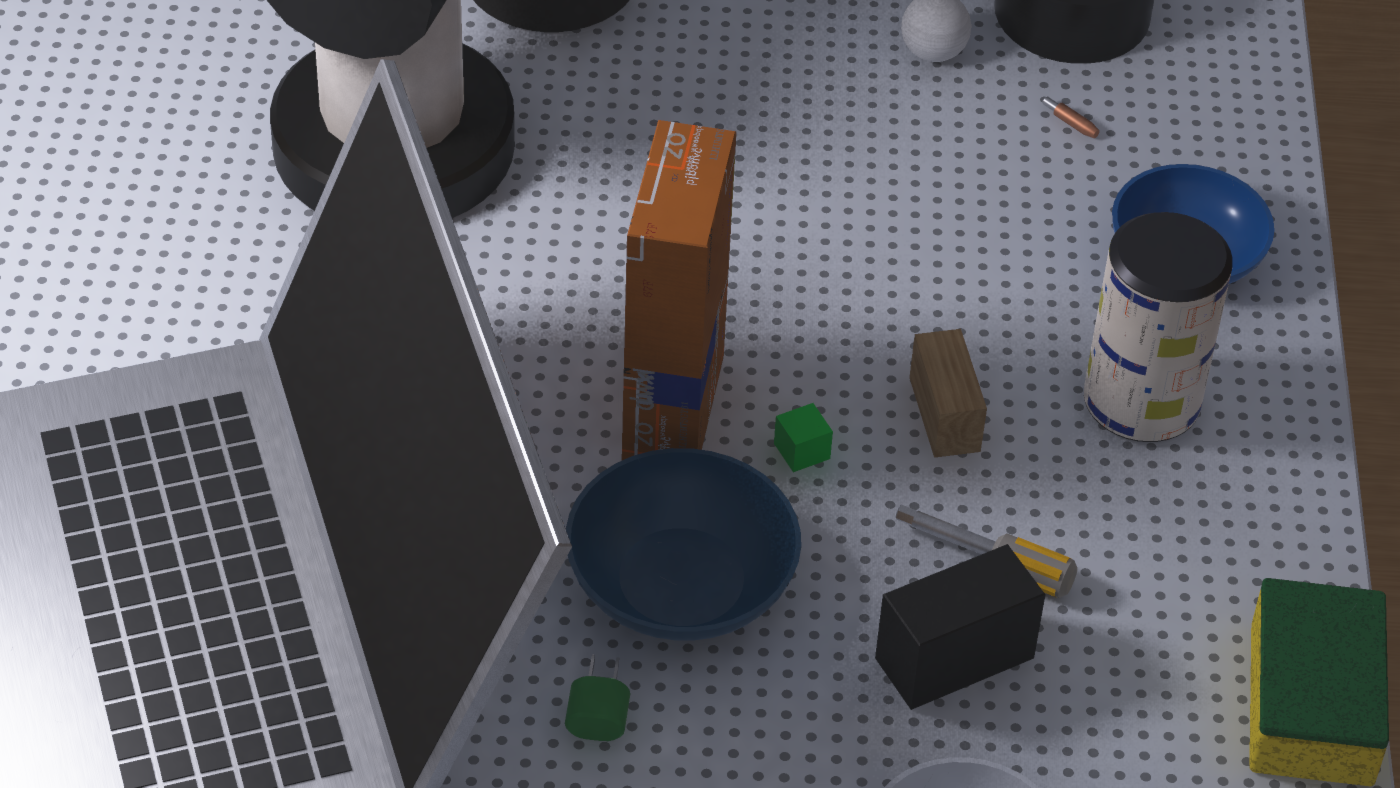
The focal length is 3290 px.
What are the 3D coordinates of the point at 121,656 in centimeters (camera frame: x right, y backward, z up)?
(-29.7, -168.6, -13.5)

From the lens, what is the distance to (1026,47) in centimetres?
203.3

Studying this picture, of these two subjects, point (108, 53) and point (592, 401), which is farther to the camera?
point (108, 53)

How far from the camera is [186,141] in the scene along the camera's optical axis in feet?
6.42

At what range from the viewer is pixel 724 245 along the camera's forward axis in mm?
1755

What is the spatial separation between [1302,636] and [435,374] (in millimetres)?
464

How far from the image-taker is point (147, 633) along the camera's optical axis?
1.70 meters

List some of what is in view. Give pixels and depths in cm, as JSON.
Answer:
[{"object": "laptop", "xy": [281, 521], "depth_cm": 175.0}, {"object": "charger", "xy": [597, 706], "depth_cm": 166.3}]

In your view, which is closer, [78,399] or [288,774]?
[288,774]

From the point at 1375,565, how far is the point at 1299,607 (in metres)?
1.05

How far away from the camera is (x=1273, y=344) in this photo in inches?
73.85

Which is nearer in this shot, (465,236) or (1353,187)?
(465,236)

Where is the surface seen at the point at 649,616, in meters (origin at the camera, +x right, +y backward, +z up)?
(-0.027, -1.726, -0.117)

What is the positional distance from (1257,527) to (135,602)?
1.976ft

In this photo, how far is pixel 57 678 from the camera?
1.68 metres

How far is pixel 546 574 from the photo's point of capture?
59.56 inches

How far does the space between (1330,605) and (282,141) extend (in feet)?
2.16

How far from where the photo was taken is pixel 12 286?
187.3cm
